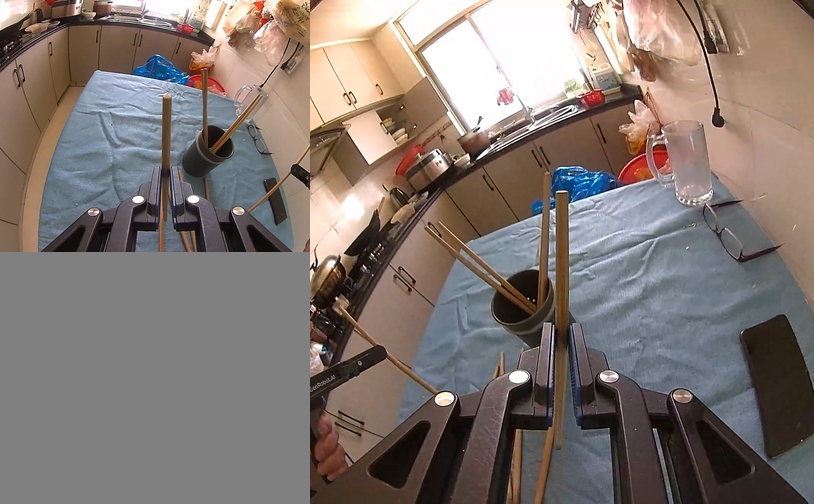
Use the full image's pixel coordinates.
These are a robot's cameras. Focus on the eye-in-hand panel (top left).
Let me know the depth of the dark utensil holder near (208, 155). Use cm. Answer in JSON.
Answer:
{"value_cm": 25.0}
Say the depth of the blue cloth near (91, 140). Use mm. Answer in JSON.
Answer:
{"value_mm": 310}
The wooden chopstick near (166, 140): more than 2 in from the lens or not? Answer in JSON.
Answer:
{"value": true}
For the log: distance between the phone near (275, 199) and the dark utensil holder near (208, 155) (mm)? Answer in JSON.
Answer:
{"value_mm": 327}
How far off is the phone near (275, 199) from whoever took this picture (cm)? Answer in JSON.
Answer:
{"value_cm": 28.9}
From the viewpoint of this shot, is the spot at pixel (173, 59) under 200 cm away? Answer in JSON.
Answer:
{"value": true}
